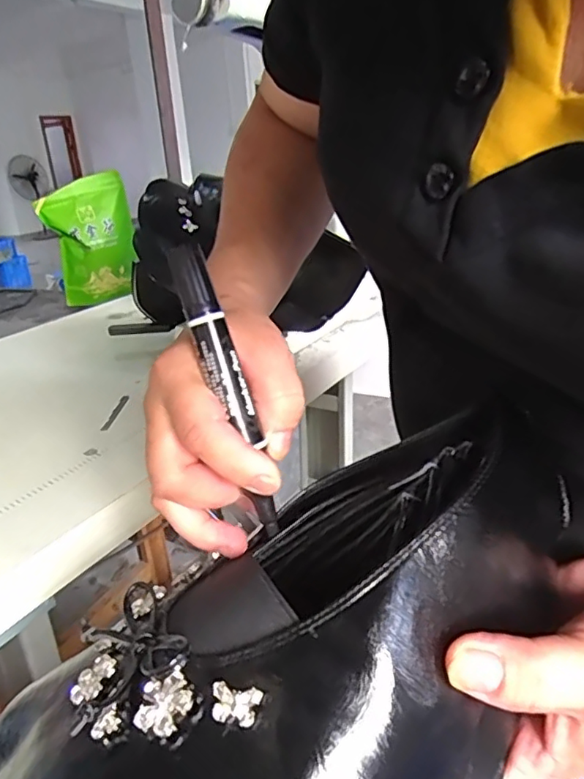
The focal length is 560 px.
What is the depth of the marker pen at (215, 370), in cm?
24.7
